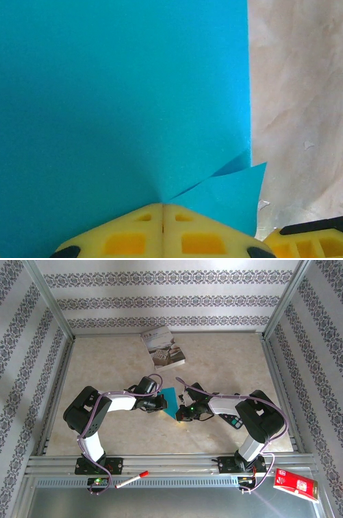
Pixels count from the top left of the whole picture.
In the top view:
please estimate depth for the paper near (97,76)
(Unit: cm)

The paper near (97,76) sits about 6.9cm away.

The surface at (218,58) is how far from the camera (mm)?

98mm.

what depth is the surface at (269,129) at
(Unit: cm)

Somewhere near 13.5cm.

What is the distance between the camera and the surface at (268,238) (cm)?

15.0cm.

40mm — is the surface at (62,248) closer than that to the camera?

No

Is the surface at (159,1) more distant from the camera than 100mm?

No

